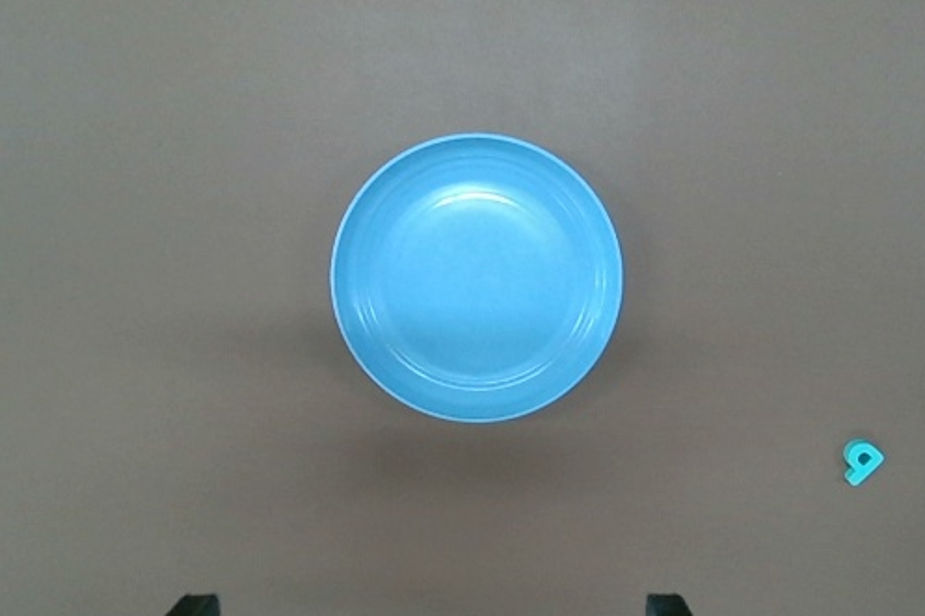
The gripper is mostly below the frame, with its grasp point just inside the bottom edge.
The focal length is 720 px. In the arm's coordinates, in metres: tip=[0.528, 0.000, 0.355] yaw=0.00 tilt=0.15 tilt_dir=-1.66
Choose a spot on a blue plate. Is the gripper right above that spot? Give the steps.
Blue plate: pixel (477, 268)
Going straight down, the gripper lands at: (472, 304)
Error right in the picture ≈ 0.004 m
Error up in the picture ≈ 0.025 m
Picture right, in the arm's axes = (cos(yaw), sin(yaw)) = (cos(0.00), sin(0.00)) = (1.000, 0.000)
Picture up, in the arm's axes = (-sin(yaw), cos(yaw)) = (0.000, 1.000)
Move = error right × picture right + error up × picture up = 0.004 × (1.000, 0.000) + 0.025 × (0.000, 1.000) = (0.004, 0.025) m
Target = tip + move = (0.528, 0.000) + (0.004, 0.025) = (0.532, 0.025) m
Distance to move = √(0.004² + 0.025²) = 0.025 m
Lined up (within 0.02 m)? 0.025 ≥ 0.02, so no
